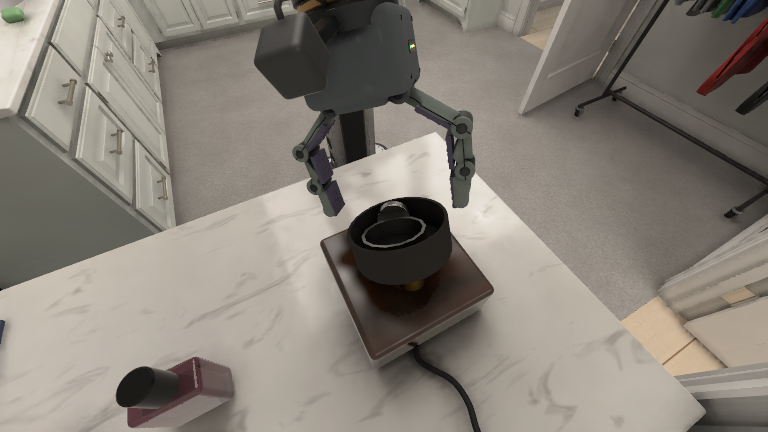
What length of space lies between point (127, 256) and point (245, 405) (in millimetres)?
263

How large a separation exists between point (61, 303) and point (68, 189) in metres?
0.902

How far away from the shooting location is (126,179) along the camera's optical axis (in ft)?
3.736

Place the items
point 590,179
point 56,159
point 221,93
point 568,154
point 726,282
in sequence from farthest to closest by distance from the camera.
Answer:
point 221,93 > point 568,154 > point 590,179 > point 726,282 > point 56,159

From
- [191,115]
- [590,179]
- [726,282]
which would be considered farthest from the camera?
[191,115]

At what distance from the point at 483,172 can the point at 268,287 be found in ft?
5.296

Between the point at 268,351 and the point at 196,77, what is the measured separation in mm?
2880

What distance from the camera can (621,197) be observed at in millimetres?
1615

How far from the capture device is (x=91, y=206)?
1.017 m

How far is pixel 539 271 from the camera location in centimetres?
36.0

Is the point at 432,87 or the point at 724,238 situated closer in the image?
the point at 724,238

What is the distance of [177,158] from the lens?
1853 mm

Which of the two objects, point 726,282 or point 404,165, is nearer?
point 404,165

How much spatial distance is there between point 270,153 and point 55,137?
105.1cm

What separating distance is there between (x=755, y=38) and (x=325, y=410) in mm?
2091

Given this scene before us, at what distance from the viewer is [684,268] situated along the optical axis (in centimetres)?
136.3

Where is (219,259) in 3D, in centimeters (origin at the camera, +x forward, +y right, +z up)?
(37.7, -21.6, -5.7)

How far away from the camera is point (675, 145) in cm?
185.3

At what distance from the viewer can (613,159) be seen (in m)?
1.789

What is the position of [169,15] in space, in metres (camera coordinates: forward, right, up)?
(2.502, -1.868, 1.746)

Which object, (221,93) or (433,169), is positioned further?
(221,93)

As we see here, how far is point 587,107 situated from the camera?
2100 millimetres

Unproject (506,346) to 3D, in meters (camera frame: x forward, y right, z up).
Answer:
(0.311, 0.133, -0.141)
